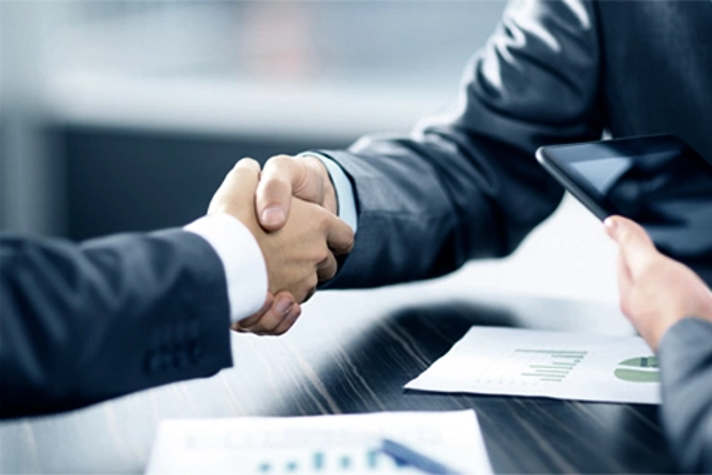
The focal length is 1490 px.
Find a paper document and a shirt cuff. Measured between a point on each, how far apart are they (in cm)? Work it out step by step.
Paper document: pixel (545, 365), depth ≈ 121.3 cm
Shirt cuff: pixel (236, 261), depth ≈ 119.0 cm
Gap across the image ≈ 26.3 cm
Depth gap = 121.3 - 119.0 = 2.3 cm
Straight-line distance = √(gap across the image² + depth gap²) = √(26.3² + 2.3²) = 26.4 cm
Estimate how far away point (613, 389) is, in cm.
115.6
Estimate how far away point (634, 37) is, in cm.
154.4
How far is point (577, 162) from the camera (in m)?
1.192
